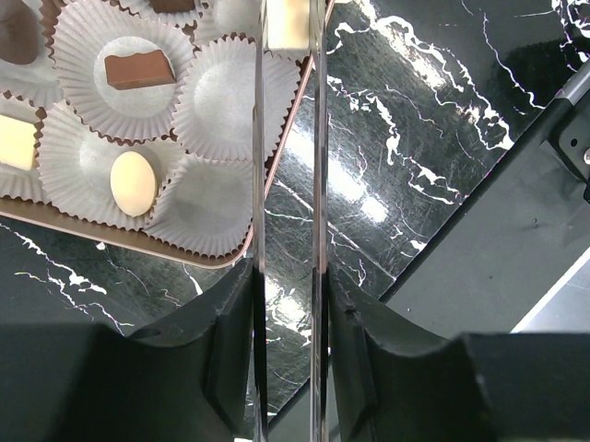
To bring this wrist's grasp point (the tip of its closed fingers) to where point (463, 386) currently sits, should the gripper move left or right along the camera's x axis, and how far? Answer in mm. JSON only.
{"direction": "right", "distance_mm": 20}

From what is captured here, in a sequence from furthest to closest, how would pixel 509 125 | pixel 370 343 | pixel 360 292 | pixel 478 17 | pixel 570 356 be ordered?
pixel 509 125
pixel 478 17
pixel 360 292
pixel 370 343
pixel 570 356

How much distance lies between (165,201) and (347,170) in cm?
12.8

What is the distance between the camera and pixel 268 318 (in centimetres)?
28.4

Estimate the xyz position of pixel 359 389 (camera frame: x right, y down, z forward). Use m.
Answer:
(0.014, 0.036, 0.079)

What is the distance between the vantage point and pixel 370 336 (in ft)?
0.239

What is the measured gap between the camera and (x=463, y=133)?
0.892ft

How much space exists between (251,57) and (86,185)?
0.128m

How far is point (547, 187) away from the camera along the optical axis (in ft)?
0.962

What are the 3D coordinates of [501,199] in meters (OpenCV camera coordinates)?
(0.166, -0.020, 0.290)

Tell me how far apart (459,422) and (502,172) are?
11.50 inches

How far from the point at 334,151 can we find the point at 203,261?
120 mm

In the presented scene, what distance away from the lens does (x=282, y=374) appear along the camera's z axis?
30.0cm

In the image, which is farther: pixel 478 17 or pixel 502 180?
pixel 502 180

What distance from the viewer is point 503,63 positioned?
26.3 cm

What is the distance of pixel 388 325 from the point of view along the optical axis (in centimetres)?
8.2

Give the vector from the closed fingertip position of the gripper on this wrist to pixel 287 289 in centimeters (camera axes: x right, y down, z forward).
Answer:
(-0.5, 3.2, 13.1)

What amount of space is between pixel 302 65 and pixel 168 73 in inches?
3.15

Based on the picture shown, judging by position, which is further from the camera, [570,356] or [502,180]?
[502,180]

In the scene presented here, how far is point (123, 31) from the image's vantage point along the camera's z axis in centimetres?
20.2

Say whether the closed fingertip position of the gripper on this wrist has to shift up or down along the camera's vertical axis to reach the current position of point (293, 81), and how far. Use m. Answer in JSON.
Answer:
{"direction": "up", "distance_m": 0.104}

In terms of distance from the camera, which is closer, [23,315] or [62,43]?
[62,43]

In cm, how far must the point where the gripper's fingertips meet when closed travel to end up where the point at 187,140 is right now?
11.4

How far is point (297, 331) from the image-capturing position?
29.2 centimetres

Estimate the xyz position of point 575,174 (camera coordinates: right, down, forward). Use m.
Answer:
(0.229, -0.041, 0.291)

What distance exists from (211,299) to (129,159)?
0.157 meters

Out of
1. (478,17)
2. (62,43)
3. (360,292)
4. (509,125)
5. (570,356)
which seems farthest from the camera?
(509,125)
